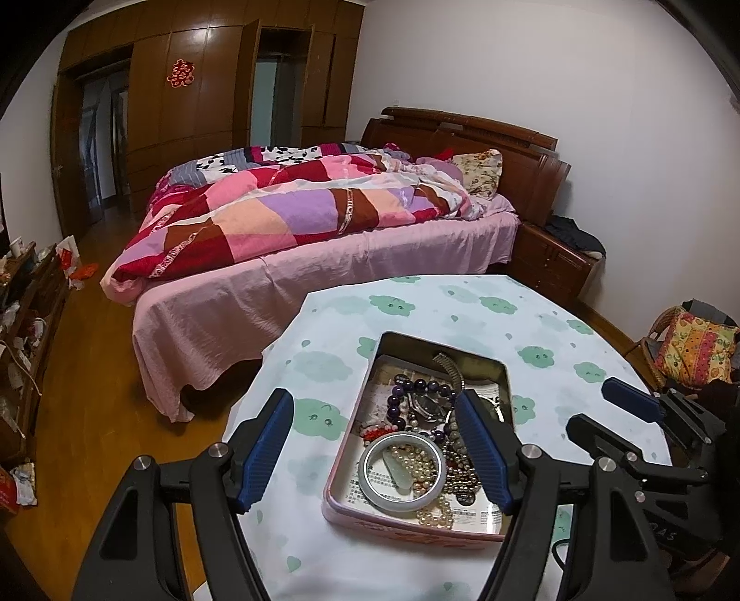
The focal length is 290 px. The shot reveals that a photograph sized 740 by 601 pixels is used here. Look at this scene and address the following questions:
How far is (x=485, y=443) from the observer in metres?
0.082

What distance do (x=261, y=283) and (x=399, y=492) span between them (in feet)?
2.275

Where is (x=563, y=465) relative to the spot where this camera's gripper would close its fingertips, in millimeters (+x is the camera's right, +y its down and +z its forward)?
(63, 13, -61)

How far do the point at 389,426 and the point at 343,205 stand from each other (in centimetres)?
85.5

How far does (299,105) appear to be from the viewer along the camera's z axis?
246.1 cm

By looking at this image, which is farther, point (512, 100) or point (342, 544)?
point (512, 100)

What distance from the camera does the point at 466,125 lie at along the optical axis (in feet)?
5.709

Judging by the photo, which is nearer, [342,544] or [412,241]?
[342,544]

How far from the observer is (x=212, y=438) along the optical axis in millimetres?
780

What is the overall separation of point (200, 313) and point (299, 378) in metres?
0.555

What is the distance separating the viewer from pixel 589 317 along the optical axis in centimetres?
158.0

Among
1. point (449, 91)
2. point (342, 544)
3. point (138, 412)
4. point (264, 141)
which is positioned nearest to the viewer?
point (342, 544)

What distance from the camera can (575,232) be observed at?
4.584 feet

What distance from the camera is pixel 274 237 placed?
31.09 inches

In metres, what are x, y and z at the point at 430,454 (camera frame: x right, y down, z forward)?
(0.049, 0.116, 0.220)

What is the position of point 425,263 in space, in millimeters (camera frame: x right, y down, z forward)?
(216, -232, 1154)

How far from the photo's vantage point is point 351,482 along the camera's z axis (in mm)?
208

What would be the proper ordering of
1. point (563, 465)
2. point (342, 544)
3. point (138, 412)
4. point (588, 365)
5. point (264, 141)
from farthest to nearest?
point (264, 141) → point (138, 412) → point (588, 365) → point (342, 544) → point (563, 465)

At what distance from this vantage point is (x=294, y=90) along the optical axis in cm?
240.2

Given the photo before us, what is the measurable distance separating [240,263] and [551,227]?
5.585 ft

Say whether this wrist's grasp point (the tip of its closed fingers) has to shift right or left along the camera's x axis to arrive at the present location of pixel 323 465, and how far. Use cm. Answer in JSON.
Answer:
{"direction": "left", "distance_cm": 4.2}

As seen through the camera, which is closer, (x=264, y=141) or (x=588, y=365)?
(x=588, y=365)

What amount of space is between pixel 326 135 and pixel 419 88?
4.440 feet

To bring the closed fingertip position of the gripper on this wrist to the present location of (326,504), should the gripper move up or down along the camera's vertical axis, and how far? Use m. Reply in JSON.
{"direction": "down", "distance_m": 0.093}

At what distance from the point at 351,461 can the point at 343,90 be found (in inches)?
150.66

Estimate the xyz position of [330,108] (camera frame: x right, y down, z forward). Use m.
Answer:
(-0.510, -2.545, 2.731)

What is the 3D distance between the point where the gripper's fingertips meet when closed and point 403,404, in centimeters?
16.9
